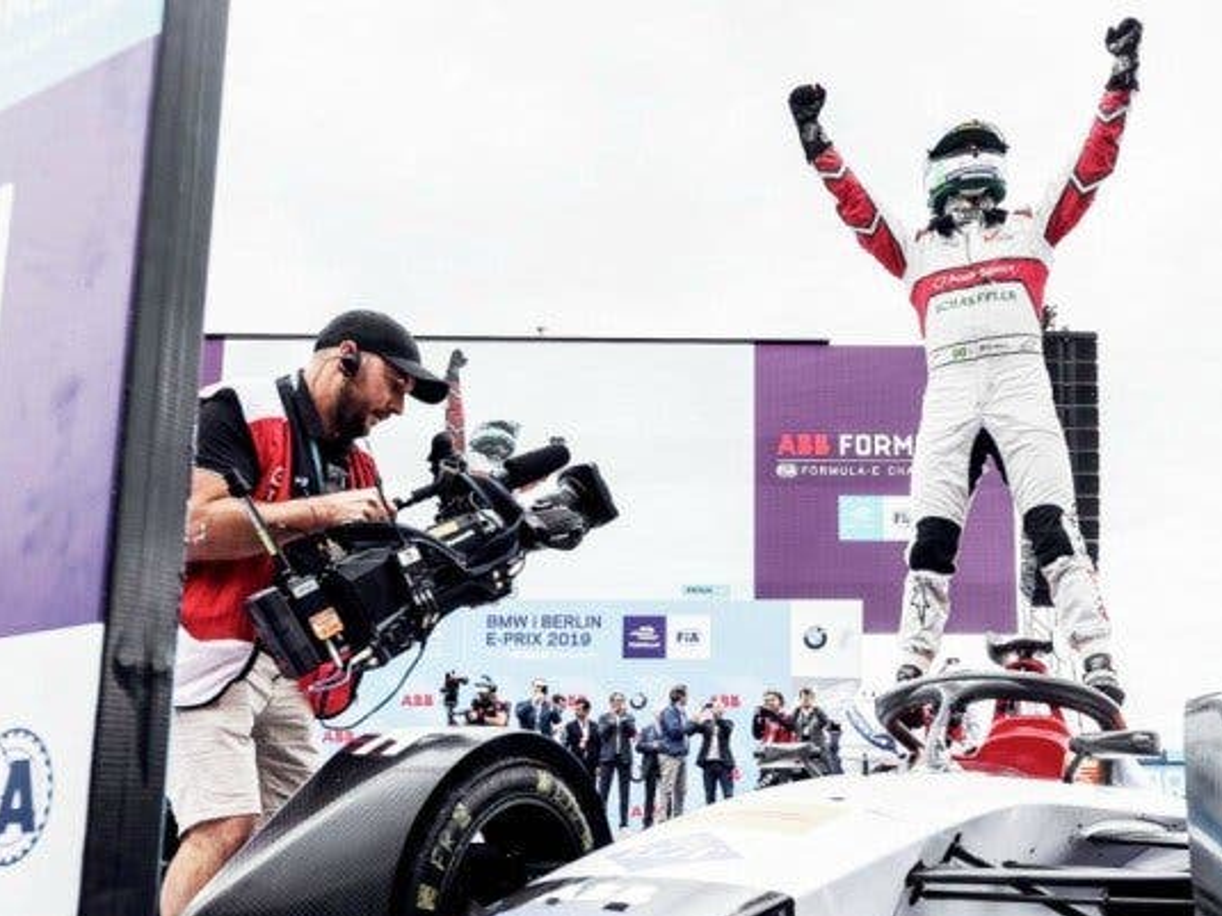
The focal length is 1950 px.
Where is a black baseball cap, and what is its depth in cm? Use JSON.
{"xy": [384, 346], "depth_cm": 375.9}
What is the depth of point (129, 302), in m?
2.032
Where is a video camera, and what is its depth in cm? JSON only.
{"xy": [416, 567], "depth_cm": 357.6}
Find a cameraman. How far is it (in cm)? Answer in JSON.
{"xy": [234, 565], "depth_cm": 370.7}
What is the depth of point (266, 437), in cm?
373.2
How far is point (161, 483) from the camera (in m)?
2.036
